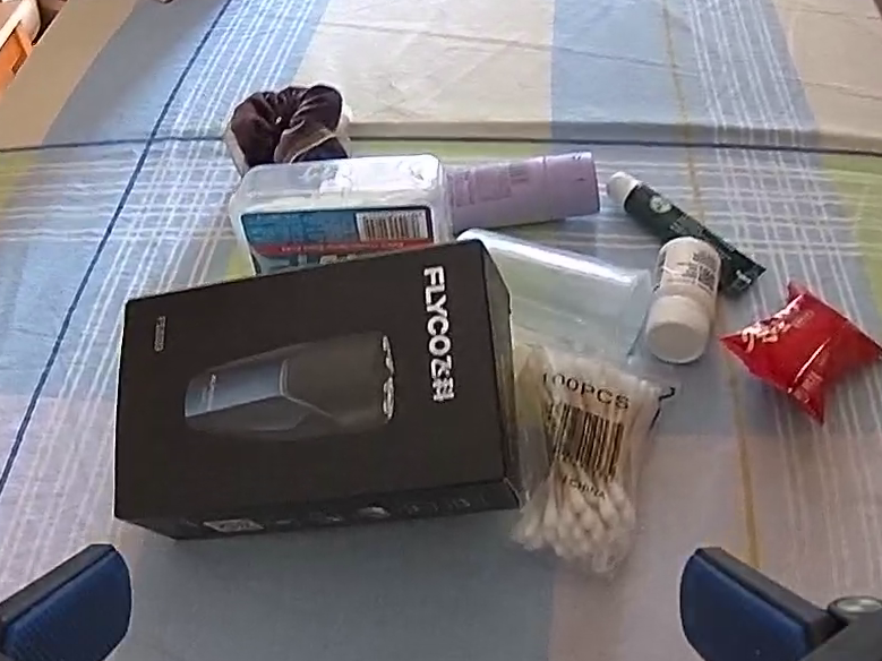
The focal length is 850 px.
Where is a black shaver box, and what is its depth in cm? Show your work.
Location: (343, 393)
Edge pixels: (299, 269), (322, 526)
Apparent span = √((322 − 299)² + (526 − 269)²) = 258 px
True span ≈ 8.2 cm
Distance from the camera = focal length × true span / apparent span = 850 × 8.2 / 258 = 27.0 cm
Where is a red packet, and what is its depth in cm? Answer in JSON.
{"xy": [803, 348], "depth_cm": 29.5}
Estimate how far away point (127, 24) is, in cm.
53.1
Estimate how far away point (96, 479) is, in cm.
31.8
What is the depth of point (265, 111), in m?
0.408
